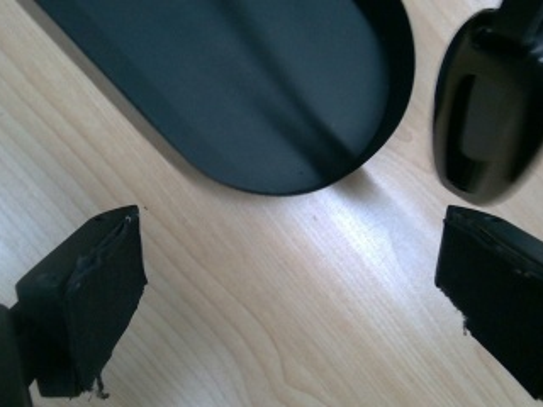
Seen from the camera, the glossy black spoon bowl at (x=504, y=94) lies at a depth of 13.1 cm.
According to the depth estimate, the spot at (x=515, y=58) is 12.2 cm from the camera.
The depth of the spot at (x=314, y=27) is 23.3 cm.
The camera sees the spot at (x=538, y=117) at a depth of 12.9 cm.
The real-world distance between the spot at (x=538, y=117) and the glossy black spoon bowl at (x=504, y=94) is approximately 1.4 cm.
